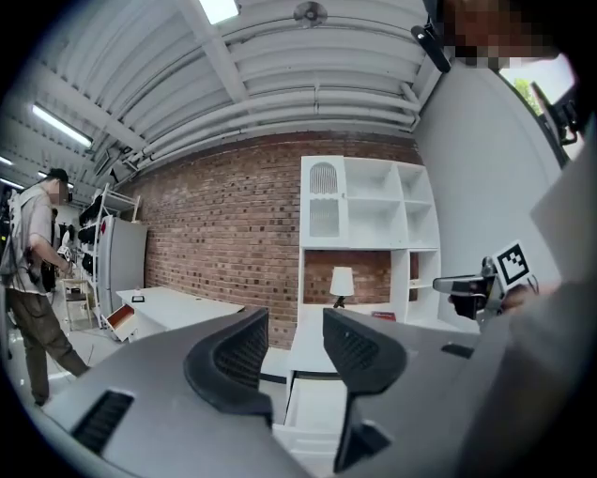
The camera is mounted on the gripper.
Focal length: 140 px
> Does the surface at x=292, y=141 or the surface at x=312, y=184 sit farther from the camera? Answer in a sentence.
In terms of distance to the camera, between the surface at x=292, y=141 and the surface at x=312, y=184 the larger belongs to the surface at x=292, y=141.
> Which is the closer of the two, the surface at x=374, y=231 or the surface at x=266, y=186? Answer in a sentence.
Out of the surface at x=374, y=231 and the surface at x=266, y=186, closest to the camera is the surface at x=374, y=231.
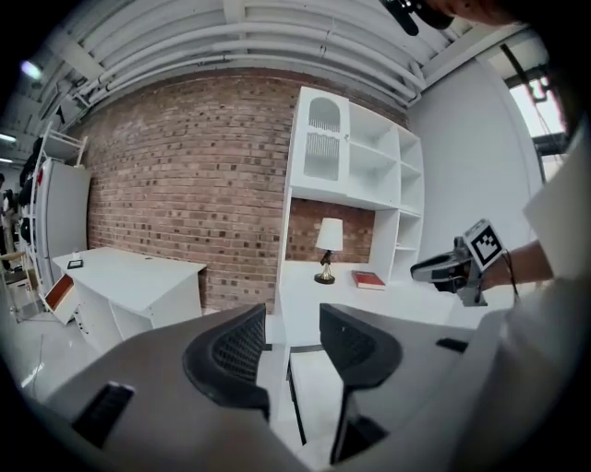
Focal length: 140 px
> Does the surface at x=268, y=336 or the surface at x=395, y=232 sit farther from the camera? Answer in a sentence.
In terms of distance to the camera, between the surface at x=268, y=336 and the surface at x=395, y=232 the larger belongs to the surface at x=268, y=336.
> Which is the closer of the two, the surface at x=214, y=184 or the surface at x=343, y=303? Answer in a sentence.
Out of the surface at x=214, y=184 and the surface at x=343, y=303, closest to the camera is the surface at x=343, y=303.
